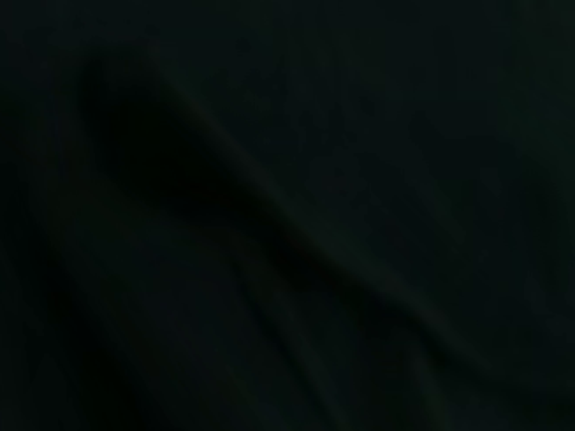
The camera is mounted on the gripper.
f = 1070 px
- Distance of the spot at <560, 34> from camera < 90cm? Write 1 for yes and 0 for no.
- 1
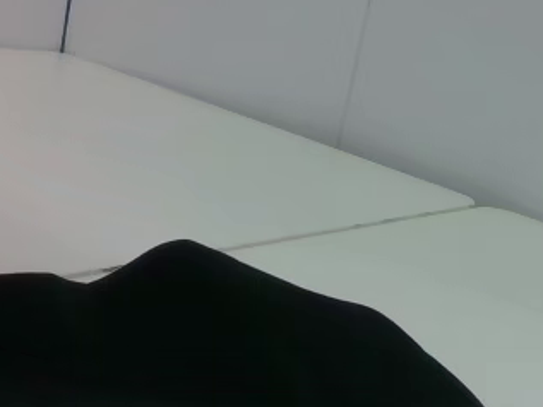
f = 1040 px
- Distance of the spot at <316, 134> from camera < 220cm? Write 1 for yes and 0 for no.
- 1
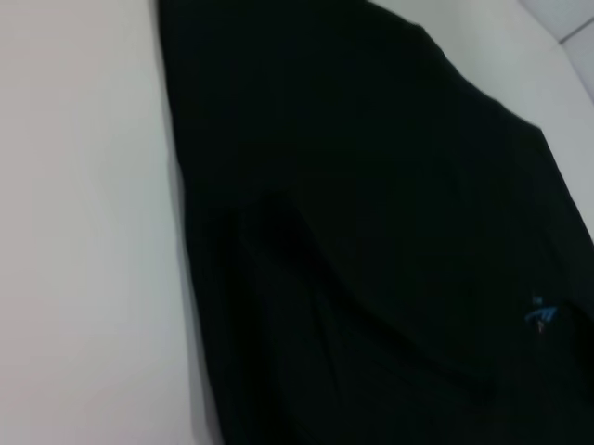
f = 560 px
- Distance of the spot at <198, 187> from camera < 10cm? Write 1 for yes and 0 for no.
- 0
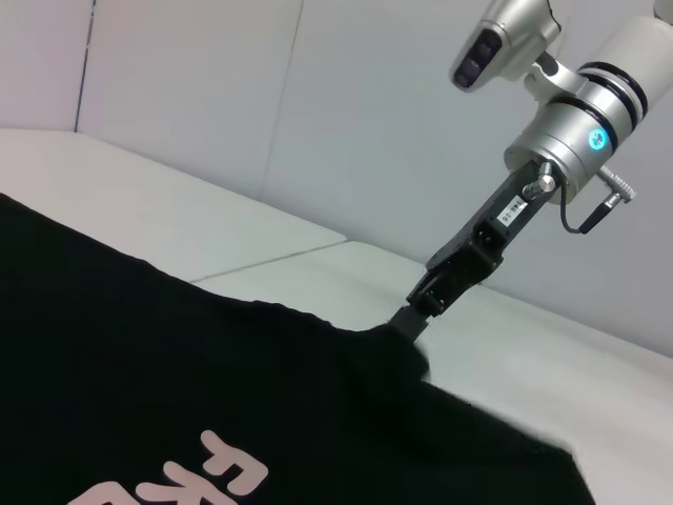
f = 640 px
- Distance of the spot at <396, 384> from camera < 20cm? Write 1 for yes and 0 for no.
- 0
